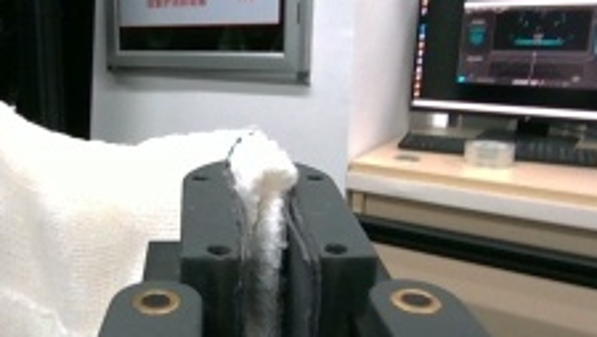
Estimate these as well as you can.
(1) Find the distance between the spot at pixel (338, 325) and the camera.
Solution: It's about 7.7 centimetres away.
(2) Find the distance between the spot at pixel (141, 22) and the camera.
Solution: It's about 152.6 centimetres away.
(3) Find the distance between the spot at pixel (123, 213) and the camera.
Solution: It's about 14.4 centimetres away.
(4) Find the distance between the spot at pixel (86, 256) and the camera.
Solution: It's about 14.7 centimetres away.
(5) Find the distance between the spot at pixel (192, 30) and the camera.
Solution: It's about 145.7 centimetres away.
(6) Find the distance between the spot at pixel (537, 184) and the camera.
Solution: It's about 121.6 centimetres away.
